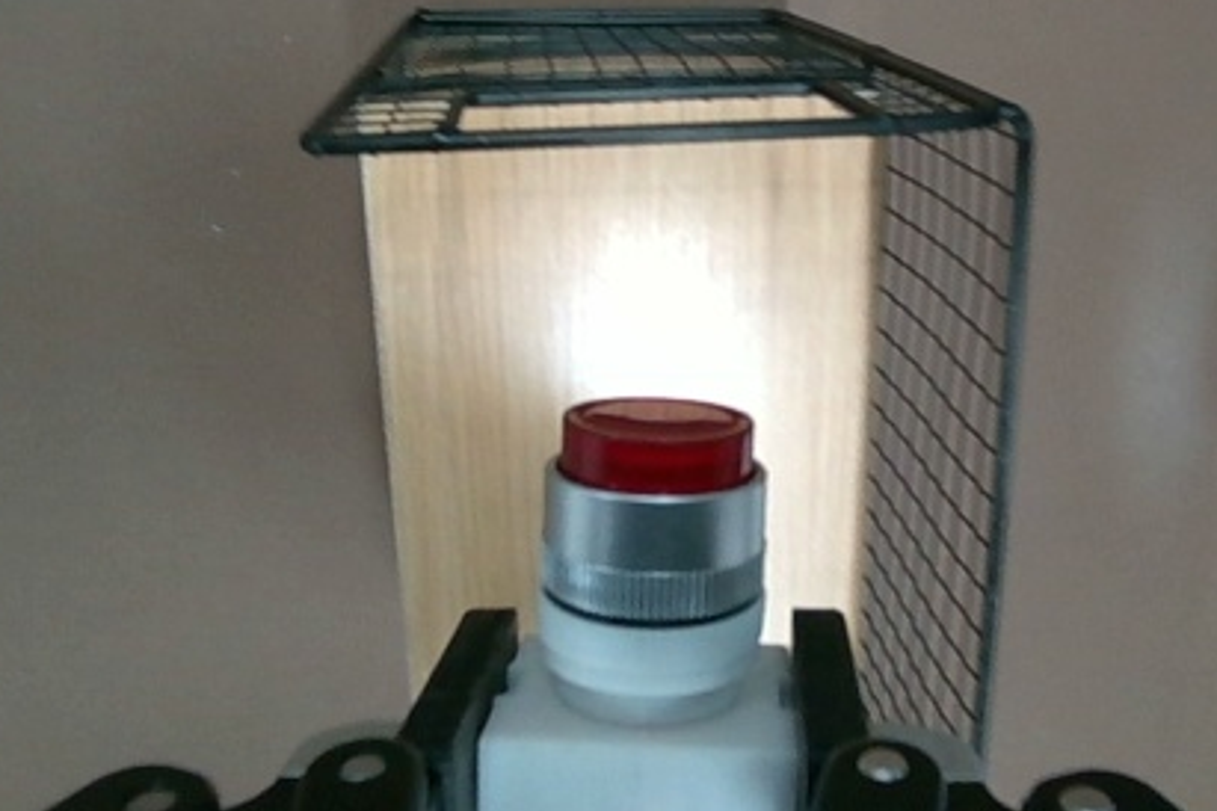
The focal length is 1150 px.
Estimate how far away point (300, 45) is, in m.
0.459
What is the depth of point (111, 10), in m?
0.443
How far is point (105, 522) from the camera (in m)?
0.503
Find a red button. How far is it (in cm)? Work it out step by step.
Position in the image: (626, 445)
Opposite edges: (564, 445), (750, 445)
Span in the image = 750 - 564 = 186 px
True span: about 2.3 cm
Distance from the camera = focal length * true span / span in the image = 1150 * 2.3 / 186 = 14.2 cm
